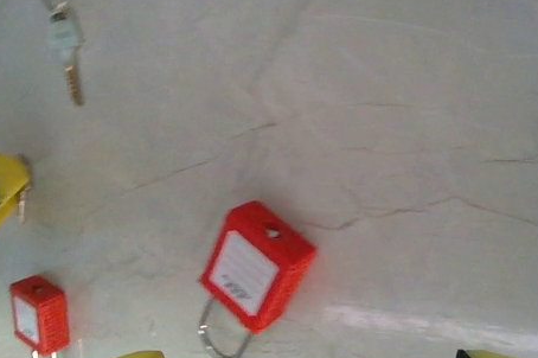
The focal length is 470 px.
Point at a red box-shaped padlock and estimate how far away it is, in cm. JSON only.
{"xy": [260, 260], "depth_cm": 19.4}
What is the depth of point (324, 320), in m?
0.21
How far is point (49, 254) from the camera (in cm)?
32.9
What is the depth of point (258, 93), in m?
0.20
